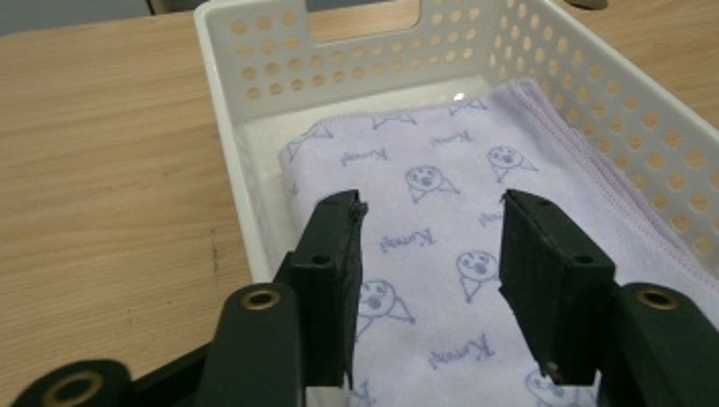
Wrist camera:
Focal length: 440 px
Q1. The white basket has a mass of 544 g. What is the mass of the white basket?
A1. 544 g

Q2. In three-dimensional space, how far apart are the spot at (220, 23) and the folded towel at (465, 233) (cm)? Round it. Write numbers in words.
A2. nineteen centimetres

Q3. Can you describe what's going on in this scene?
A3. A white perforated plastic basket sits on a light wood-grain surface with a pale lavender cloth inside, printed with blue cartoon faces and lettering. Two black gripper fingers reach in from the bottom of the view, spread apart over the cloth.

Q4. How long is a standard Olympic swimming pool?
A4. 50 metres

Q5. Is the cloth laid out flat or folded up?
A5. The cloth is folded up into layers.

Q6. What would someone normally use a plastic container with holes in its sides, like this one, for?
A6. It is normally used for storing, organising or carrying household items.

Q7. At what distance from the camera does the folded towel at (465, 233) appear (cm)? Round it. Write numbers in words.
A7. twenty-two centimetres

